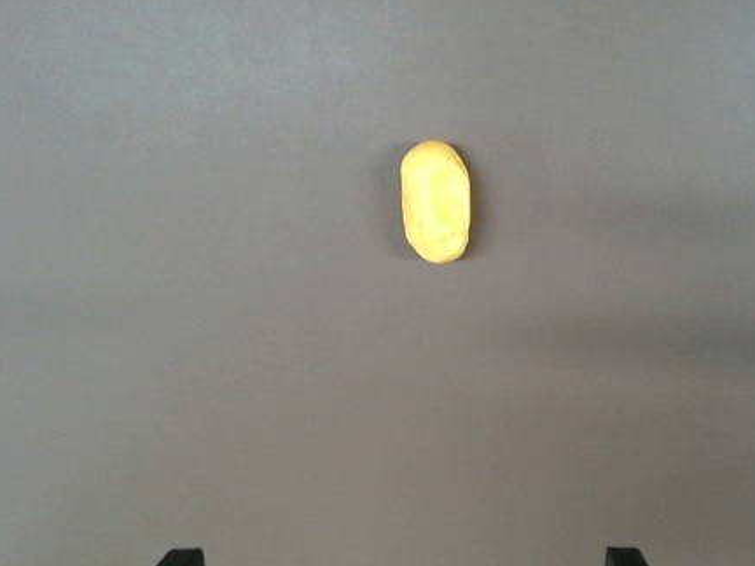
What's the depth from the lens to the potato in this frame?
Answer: 51.3 cm
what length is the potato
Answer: 9.3 cm
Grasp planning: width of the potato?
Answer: 5.2 cm
